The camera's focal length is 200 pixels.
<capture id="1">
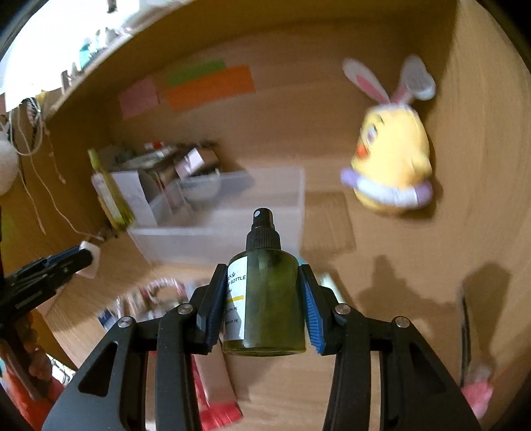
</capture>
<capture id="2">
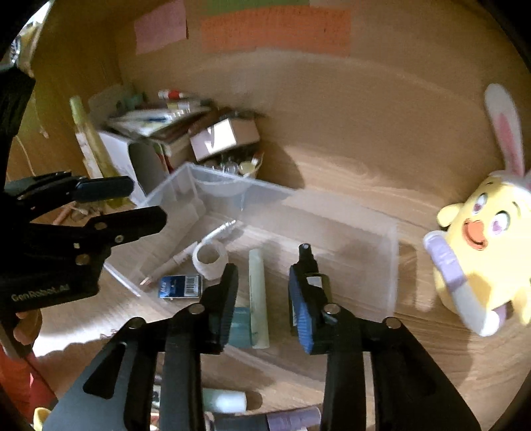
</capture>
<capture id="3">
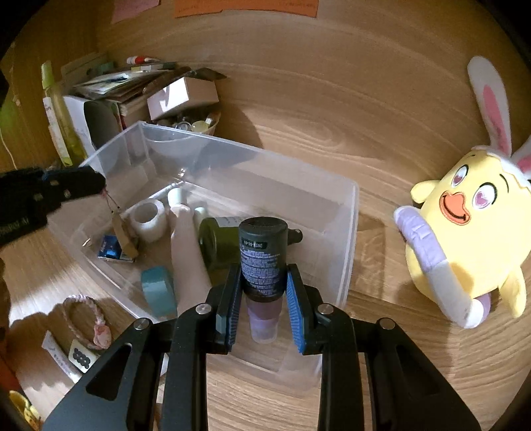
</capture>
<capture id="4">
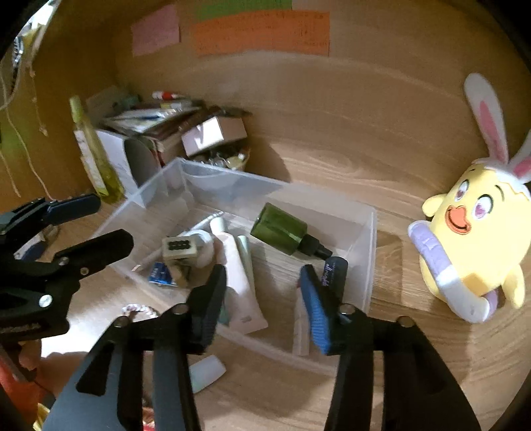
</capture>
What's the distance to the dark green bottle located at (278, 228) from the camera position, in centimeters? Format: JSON {"answer_cm": 21.4}
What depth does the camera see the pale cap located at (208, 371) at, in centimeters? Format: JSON {"answer_cm": 13.9}
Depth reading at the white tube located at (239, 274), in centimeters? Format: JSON {"answer_cm": 19.3}
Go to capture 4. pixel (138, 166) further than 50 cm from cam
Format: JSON {"answer": false}
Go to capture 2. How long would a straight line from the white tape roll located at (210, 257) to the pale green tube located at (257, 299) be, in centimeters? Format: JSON {"answer_cm": 7.3}
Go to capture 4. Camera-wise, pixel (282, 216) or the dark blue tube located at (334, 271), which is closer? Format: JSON {"answer": "dark blue tube located at (334, 271)"}
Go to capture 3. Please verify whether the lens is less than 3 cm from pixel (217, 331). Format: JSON {"answer": false}
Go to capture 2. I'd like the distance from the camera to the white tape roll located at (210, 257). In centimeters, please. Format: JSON {"answer_cm": 21.7}
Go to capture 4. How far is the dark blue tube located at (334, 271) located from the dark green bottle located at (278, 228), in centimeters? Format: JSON {"answer_cm": 7.3}
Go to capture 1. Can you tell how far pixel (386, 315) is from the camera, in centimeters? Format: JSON {"answer_cm": 17.3}
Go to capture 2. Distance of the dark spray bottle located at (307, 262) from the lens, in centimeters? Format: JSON {"answer_cm": 19.7}
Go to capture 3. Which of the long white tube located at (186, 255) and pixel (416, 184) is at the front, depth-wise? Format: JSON {"answer": "long white tube located at (186, 255)"}
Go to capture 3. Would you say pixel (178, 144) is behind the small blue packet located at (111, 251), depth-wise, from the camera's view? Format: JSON {"answer": true}
